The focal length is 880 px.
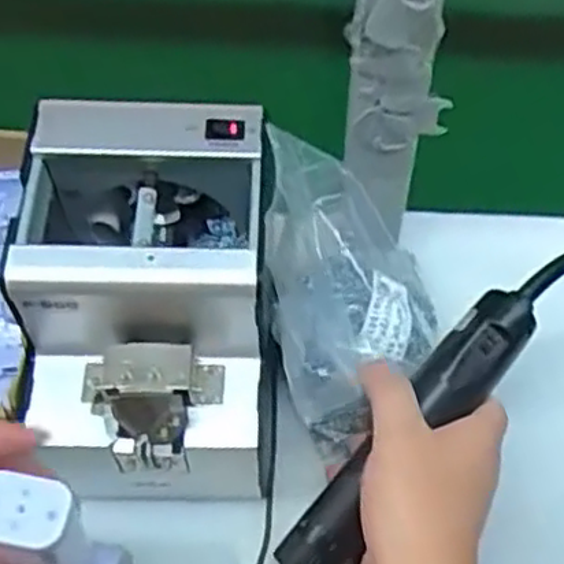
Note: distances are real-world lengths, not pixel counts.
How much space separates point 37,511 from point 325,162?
10.11 inches

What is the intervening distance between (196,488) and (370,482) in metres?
0.136

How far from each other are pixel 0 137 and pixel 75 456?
225mm

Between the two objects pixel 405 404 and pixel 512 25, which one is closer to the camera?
pixel 405 404

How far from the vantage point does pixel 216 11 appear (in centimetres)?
75.1

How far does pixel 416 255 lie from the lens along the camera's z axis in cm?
61.9

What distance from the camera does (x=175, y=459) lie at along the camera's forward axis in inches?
18.27

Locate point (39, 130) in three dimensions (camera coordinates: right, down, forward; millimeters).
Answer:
(-126, -78, 478)

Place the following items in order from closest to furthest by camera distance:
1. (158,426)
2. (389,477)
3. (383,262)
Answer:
(389,477), (158,426), (383,262)

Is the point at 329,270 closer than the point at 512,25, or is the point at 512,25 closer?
the point at 329,270

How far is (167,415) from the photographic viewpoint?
449 mm

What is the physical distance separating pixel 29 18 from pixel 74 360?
0.419 m

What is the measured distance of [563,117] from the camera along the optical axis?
2.643ft

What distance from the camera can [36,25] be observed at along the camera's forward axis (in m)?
0.786

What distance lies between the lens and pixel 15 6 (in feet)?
2.639

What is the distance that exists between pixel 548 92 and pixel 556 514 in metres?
0.412

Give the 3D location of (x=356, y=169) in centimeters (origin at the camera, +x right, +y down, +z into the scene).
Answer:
(4.5, -6.7, 53.6)

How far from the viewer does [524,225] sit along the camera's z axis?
614 mm

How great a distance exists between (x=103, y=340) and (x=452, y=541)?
20.8 centimetres

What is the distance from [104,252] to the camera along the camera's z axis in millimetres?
434

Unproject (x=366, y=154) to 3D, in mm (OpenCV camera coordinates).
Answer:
(50, -75, 527)

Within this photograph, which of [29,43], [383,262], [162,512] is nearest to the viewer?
[162,512]
